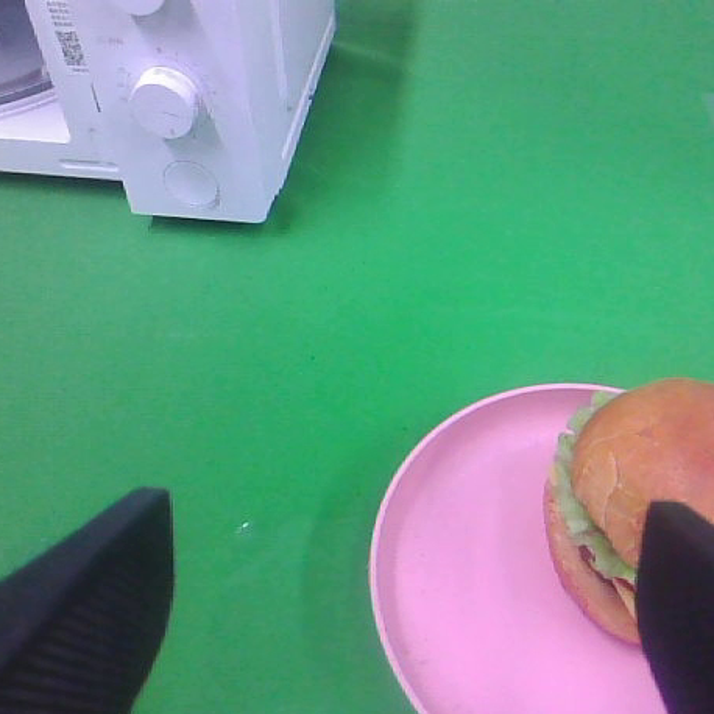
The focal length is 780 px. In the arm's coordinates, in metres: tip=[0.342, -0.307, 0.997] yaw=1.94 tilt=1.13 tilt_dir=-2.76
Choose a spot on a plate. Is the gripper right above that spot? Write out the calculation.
Plate: at (493, 593)
Going straight down, the gripper lands: below the image
Error right in the image ~ 0.036 m
Error up in the image ~ 0.110 m
Image right, in the arm's axes = (cos(yaw), sin(yaw)) = (cos(1.94), sin(1.94)) = (-0.361, 0.933)
Image up, in the arm's axes = (-sin(yaw), cos(yaw)) = (-0.933, -0.361)
Move = error right * image right + error up * image up = 0.036 * (-0.361, 0.933) + 0.110 * (-0.933, -0.361) = (-0.116, -0.006) m
Target = tip + move = (0.342, -0.307) + (-0.116, -0.006) = (0.226, -0.313) m
Distance to move = sqrt((-0.116)**2 + (-0.006)**2) = 0.116 m
Lined up (within 0.02 m)? 0.116 >= 0.02, so no
